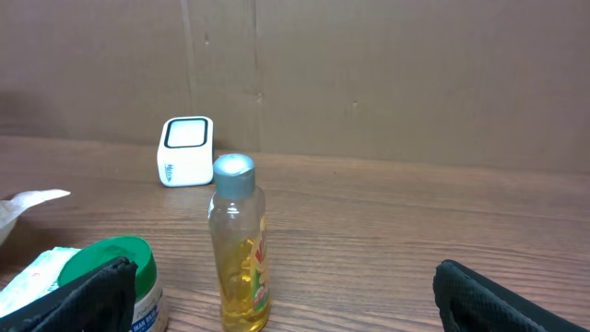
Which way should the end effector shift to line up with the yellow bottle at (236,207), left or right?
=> Left, as far as I can tell.
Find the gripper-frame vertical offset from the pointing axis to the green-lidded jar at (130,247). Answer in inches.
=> It's 3.9 in down in the gripper's frame.
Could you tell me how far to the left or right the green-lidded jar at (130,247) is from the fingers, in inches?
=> 5.5 in left, roughly.
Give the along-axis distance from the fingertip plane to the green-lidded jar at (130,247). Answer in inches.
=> Estimated 5.0 in.
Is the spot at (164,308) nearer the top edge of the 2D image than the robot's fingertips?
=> No.
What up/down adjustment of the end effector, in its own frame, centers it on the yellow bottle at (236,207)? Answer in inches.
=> Shift 2.0 in down.
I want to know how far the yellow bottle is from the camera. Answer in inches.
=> That's 8.9 in.
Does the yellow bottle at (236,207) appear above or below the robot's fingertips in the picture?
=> The yellow bottle at (236,207) appears above the robot's fingertips in the picture.
